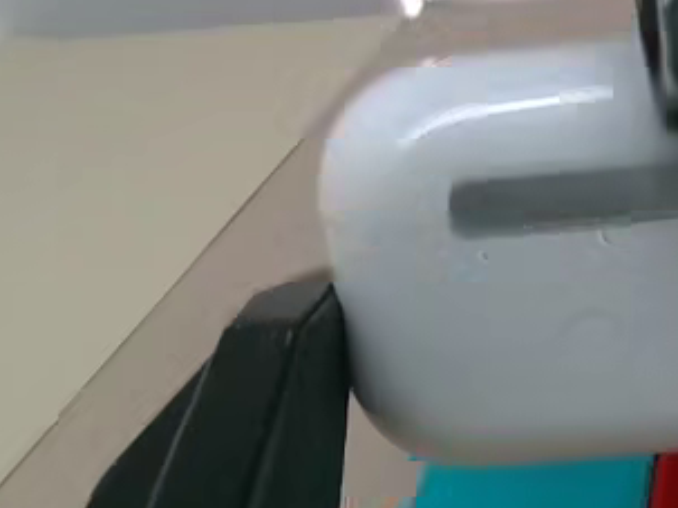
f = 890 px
1. Give me the range from the camera to point column 569, row 97.
7.7cm
2. Point column 262, row 441 from point column 569, row 97, distance?
3.9cm
3. camera to point column 567, row 222 distance pls
8.0cm
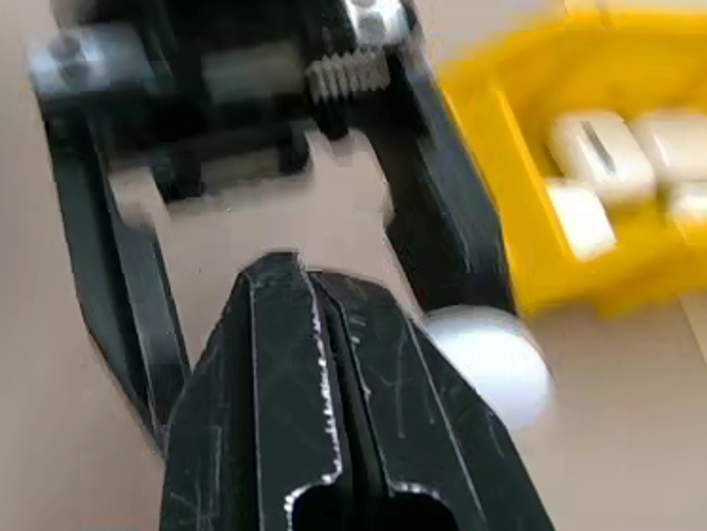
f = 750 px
4. Give me the range from the camera to point column 626, row 156.
37.7cm
5. Point column 398, row 203 from point column 628, row 285, distance?
20.0cm
6. camera to point column 283, row 399 distance pls
6.5cm
